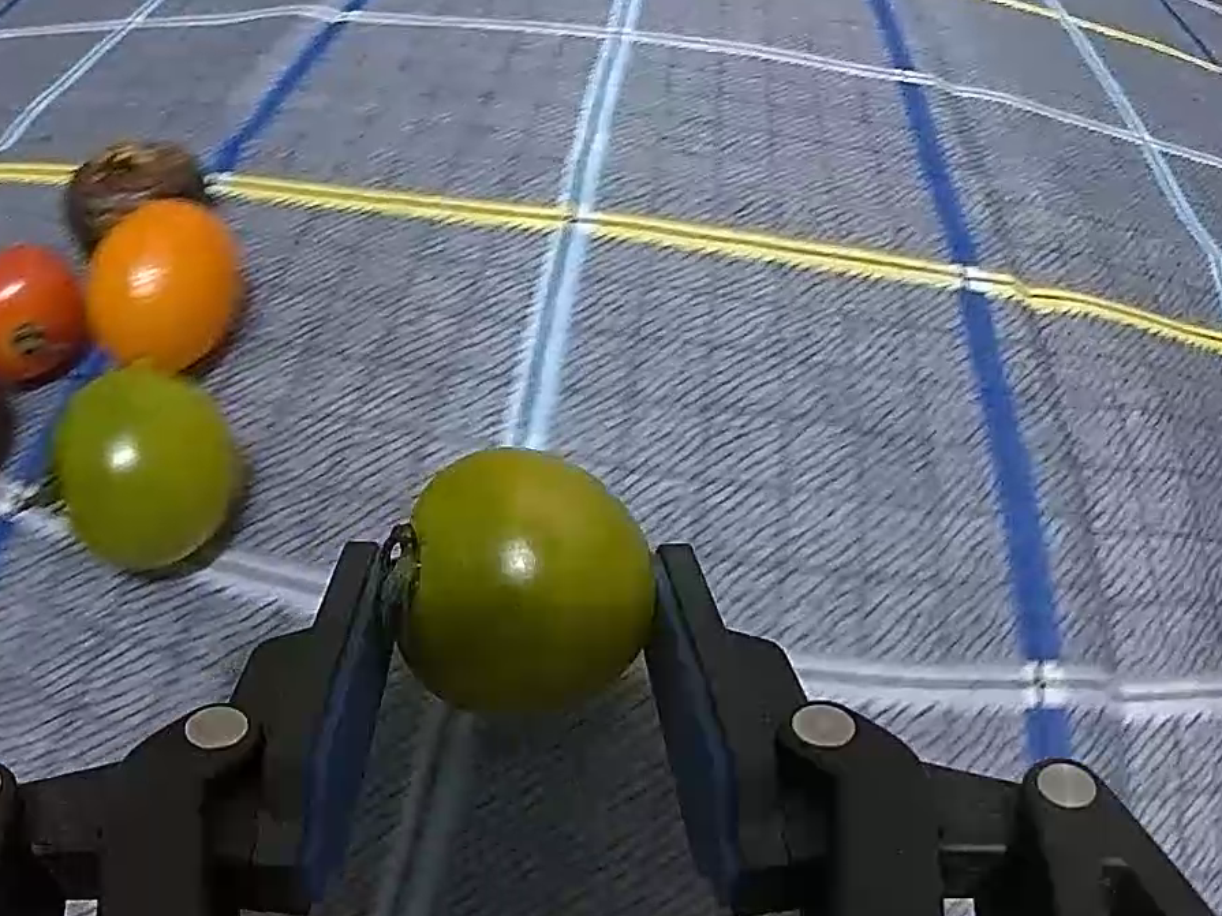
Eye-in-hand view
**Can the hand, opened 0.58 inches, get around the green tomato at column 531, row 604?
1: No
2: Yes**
1

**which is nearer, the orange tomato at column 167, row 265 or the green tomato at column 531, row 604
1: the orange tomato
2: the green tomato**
2

